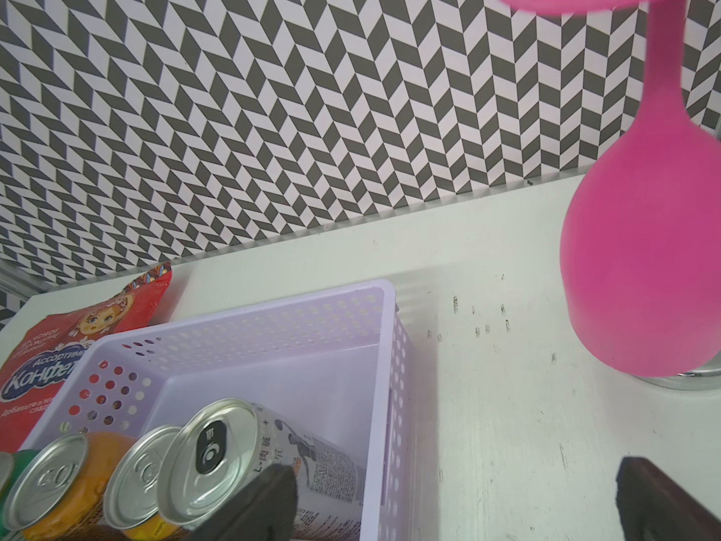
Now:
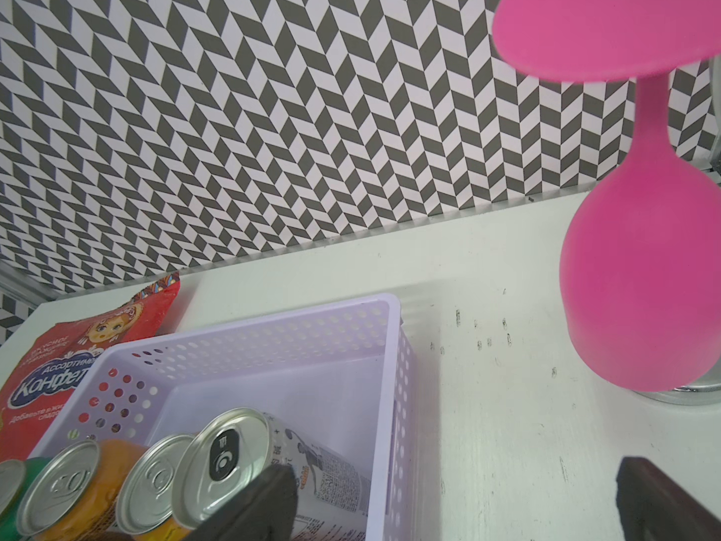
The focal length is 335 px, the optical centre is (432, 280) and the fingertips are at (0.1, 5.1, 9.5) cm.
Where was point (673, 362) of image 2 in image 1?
[678, 346]
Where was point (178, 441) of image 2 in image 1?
[166, 433]
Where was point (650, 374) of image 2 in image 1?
[653, 358]
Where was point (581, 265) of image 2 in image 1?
[582, 242]
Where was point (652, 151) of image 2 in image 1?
[662, 114]
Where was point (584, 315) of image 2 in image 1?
[585, 297]
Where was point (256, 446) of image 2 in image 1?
[244, 438]
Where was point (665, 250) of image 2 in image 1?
[674, 224]
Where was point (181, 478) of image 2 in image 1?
[168, 471]
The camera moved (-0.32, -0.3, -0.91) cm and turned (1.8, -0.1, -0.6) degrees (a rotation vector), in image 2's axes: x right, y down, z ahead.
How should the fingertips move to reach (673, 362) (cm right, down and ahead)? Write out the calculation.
Match in image 1: (678, 346)
Lens distortion: small
Corrected for the turn = (678, 346) rotated by (-1.8, 0.1, 0.6) degrees = (680, 360)
Shift in x = 680 − 673 = 7 px, too small to triangulate
Estimated depth ≈ 15.3 cm
Right of the camera ≈ 10.9 cm
Down from the camera ≈ 3.5 cm
From the fingertips = (right, down, depth) − fingertips = (10.9, 3.5, 15.3) − (0.1, 5.1, 9.5) = (10.8, -1.6, 5.8) cm
Between the fingers? no
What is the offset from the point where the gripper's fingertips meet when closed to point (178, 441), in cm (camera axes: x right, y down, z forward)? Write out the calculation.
Match in image 1: (166, 433)
Lens distortion: small, but non-square pixels can throw off triangulation
Estimated depth ≈ 22.7 cm
Right of the camera ≈ -17.5 cm
Down from the camera ≈ 10.2 cm
From the fingertips = (right, down, depth) − fingertips = (-17.5, 10.2, 22.7) − (0.1, 5.1, 9.5) = (-17.6, 5.1, 13.2) cm
Between the fingers? no
